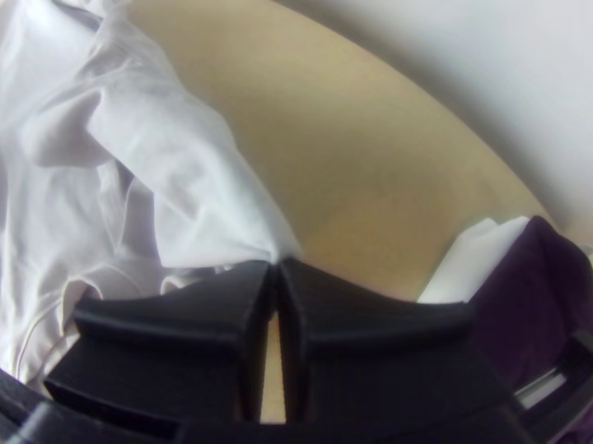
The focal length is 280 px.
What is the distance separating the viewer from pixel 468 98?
0.352 meters

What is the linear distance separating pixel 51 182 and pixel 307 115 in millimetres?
190

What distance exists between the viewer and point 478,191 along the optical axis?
187mm

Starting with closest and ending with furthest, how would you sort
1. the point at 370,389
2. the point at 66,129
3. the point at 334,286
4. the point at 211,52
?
1. the point at 370,389
2. the point at 334,286
3. the point at 66,129
4. the point at 211,52

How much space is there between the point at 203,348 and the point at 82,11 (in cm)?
31.7

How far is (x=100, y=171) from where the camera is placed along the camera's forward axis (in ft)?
0.473

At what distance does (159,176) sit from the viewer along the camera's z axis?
5.00 inches

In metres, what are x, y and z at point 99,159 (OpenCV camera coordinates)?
(-0.123, -0.036, 0.143)

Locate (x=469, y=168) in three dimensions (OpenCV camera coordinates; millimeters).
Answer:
(136, -37, 190)

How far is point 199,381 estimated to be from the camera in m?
0.034

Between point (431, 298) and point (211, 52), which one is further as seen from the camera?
point (211, 52)

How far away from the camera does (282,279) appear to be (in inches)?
3.23

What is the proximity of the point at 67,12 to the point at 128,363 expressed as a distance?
0.336m

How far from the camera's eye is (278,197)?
0.546 feet

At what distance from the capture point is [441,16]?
0.864ft

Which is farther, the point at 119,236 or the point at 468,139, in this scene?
the point at 468,139

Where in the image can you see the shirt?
[210,181]

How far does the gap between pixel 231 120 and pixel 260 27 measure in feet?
0.317
